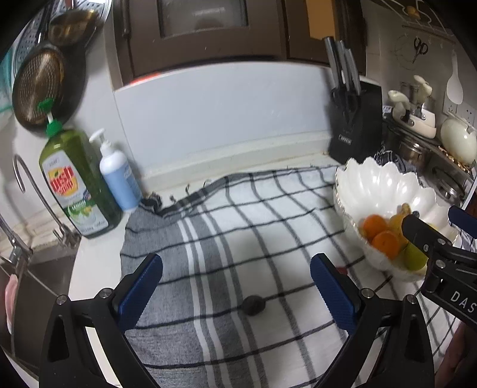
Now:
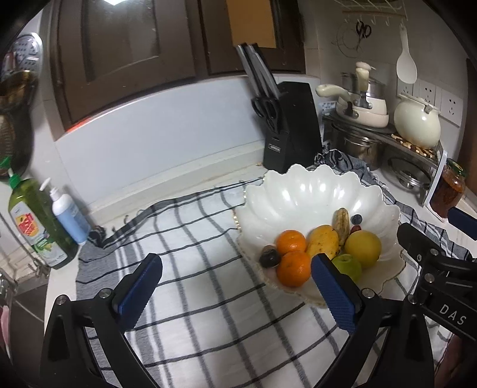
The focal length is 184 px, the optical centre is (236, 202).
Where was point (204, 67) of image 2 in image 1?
[284, 49]
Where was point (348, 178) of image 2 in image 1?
[410, 178]
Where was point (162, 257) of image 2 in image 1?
[243, 232]
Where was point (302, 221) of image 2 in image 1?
[374, 209]
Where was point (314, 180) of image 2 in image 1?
[384, 174]
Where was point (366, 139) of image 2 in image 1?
[417, 146]
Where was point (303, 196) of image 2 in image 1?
[374, 187]
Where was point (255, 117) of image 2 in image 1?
[327, 107]
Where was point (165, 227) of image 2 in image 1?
[242, 201]
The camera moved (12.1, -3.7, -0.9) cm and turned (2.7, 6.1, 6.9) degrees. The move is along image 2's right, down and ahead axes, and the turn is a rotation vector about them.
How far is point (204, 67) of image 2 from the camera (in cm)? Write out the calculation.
Match in image 1: (284, 49)
Lens distortion: too large to triangulate
Estimated depth ≈ 37.8 cm
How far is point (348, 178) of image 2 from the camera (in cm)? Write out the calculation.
Match in image 1: (410, 178)
Lens distortion: too large to triangulate
Estimated depth ≈ 31.9 cm
